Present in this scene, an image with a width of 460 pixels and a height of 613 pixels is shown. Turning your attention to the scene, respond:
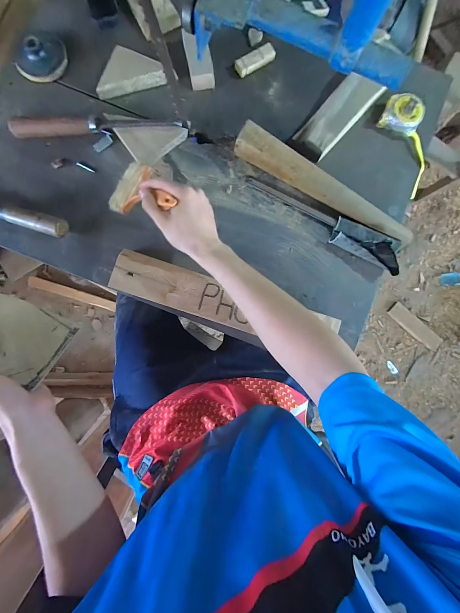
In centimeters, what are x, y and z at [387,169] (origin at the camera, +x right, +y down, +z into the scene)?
(31.2, -27.0, 52.2)

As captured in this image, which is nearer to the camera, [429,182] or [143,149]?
[143,149]

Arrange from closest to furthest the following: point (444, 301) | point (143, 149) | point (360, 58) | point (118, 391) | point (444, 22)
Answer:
point (360, 58), point (143, 149), point (118, 391), point (444, 22), point (444, 301)

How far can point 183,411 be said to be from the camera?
0.468 m

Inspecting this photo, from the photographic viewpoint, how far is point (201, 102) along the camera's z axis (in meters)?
0.504

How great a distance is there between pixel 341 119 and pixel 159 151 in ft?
1.075

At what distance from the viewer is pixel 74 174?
483mm

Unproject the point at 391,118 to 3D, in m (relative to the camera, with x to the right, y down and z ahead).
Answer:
(0.303, -0.352, 0.495)

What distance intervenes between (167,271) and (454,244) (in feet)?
5.055

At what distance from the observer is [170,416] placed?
0.457 m

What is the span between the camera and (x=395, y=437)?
0.750 ft

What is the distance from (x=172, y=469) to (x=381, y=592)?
0.312 metres

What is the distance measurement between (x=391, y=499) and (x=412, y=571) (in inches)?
1.69

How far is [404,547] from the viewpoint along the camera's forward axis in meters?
0.167

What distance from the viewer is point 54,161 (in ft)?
1.574

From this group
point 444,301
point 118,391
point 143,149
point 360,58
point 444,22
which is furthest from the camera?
point 444,301

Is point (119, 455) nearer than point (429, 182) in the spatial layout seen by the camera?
Yes

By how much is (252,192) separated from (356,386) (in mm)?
381

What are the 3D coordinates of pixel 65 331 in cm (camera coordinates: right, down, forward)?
(-22.9, 3.4, 36.6)

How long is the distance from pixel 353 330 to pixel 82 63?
710 mm

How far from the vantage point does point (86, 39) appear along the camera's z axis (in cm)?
48.6

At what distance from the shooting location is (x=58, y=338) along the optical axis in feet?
1.191

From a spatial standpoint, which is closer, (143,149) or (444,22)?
(143,149)
